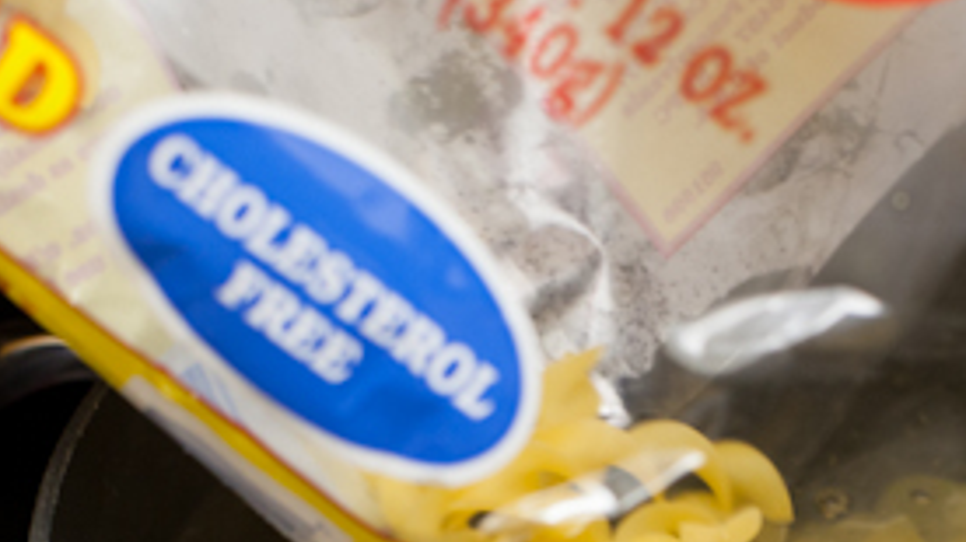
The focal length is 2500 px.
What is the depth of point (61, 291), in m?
0.340
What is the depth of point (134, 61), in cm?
33.2
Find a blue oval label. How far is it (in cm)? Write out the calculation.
Pixel: (327, 281)
Opposite edges: (127, 124), (523, 438)
Span in pixels = sqrt((523 - 127)**2 + (438 - 124)**2) = 505 px
True span ~ 6.8 cm
Distance = focal length * true span / span in pixels = 2500 * 6.8 / 505 = 33.7 cm
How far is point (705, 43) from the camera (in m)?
0.353
